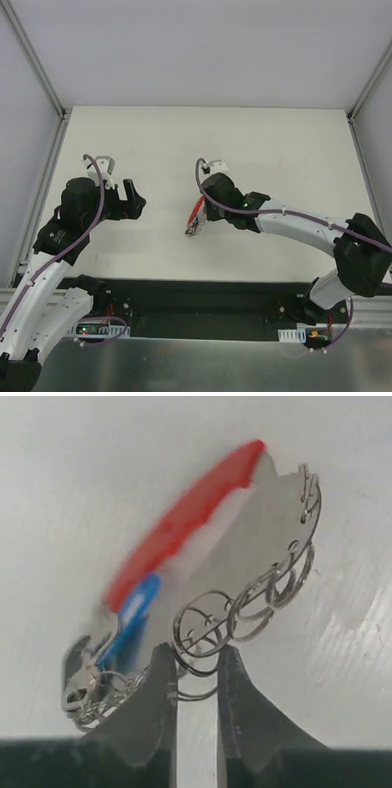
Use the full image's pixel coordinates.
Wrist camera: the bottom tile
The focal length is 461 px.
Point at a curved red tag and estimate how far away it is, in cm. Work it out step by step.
Pixel: (180, 526)
Edges: (103, 596), (264, 444)
Span in pixels = √((264 - 103)² + (596 - 444)²) = 221 px
Actual span ≈ 11.2 cm
Depth = focal length × actual span / span in pixels = 461 × 11.2 / 221 = 23.4 cm
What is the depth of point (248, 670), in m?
0.239
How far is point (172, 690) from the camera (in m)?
0.105
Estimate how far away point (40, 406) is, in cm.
23.9
